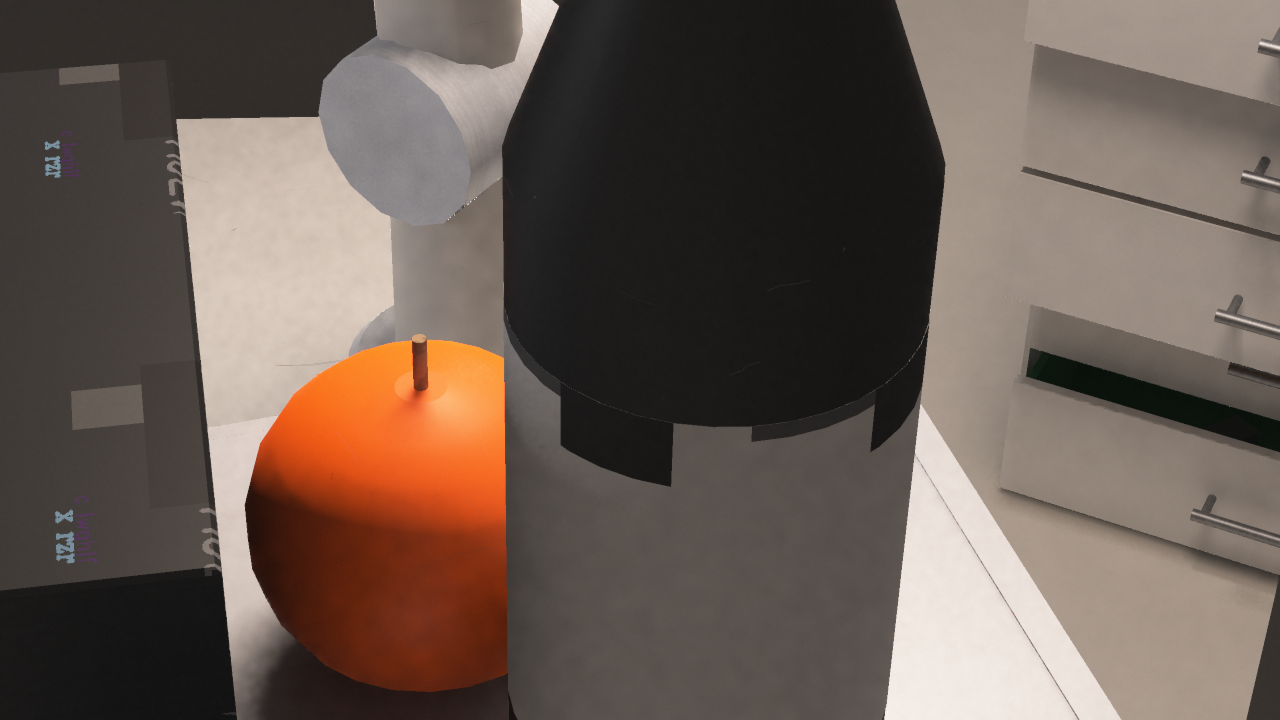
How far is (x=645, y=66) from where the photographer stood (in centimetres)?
32.7

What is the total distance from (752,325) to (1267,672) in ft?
3.972

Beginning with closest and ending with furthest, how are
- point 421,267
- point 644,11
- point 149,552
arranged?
point 644,11
point 149,552
point 421,267

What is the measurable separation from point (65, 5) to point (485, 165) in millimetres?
333

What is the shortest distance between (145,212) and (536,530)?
0.085 m

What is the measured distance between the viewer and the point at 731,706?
379 millimetres

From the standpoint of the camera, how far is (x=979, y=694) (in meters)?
0.471

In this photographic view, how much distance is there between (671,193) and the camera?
330 millimetres

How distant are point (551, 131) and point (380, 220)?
0.813m

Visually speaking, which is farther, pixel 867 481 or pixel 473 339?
pixel 473 339

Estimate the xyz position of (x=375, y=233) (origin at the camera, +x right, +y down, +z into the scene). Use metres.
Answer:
(-0.114, -0.055, 1.138)

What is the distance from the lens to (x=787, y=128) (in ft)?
1.074

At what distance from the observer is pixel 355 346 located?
40.16 inches

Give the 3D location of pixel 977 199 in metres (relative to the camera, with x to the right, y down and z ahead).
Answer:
(0.366, -0.174, 2.857)

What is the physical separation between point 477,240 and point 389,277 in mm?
164

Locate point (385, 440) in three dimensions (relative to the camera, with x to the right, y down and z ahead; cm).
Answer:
(-4.2, 1.3, 43.6)

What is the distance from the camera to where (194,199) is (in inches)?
45.50

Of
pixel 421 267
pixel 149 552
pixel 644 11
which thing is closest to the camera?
pixel 644 11

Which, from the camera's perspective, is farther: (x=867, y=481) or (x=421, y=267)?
(x=421, y=267)

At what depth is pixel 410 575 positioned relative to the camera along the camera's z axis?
43.2 centimetres

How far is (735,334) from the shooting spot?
338 millimetres

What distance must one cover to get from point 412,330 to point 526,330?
25.00 inches
